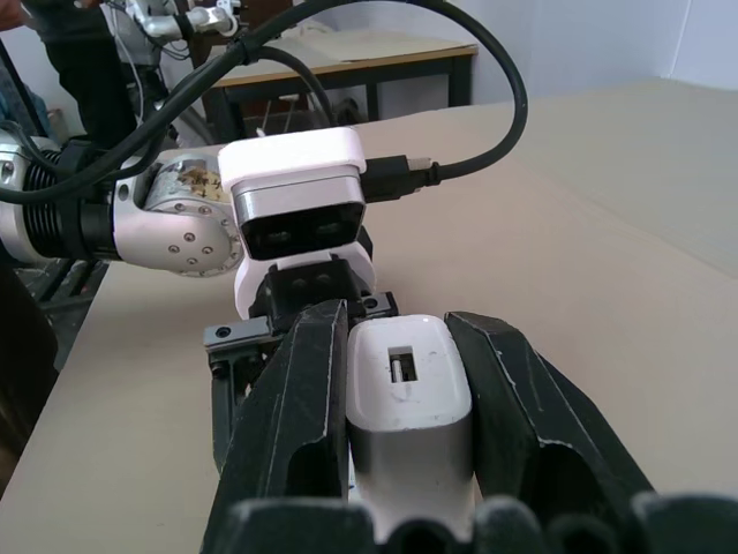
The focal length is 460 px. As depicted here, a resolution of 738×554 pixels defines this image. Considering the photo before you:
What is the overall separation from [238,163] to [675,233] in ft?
1.171

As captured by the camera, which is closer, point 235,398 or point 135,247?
point 235,398

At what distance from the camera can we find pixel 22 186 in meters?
0.230

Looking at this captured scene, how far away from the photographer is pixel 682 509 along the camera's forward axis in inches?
1.80

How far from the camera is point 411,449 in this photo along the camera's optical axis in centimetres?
7.4

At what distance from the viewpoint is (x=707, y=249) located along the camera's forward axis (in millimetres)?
335

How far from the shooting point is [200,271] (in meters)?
0.263

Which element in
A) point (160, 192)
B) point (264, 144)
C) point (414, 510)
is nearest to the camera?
point (414, 510)

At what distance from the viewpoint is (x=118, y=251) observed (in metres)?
0.246

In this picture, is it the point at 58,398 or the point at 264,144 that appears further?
the point at 58,398

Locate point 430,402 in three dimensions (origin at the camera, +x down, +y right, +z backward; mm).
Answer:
(21, 11, -76)

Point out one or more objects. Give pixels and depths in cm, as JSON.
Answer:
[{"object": "white charger", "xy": [408, 398], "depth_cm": 7.7}]

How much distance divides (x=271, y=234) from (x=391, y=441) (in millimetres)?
102

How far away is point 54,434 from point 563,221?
387 mm

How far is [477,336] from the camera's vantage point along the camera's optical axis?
0.078 metres

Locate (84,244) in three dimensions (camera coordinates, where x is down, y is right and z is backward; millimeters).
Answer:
(-17, -151, -245)

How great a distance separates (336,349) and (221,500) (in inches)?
1.11

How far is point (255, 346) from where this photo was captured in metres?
0.182
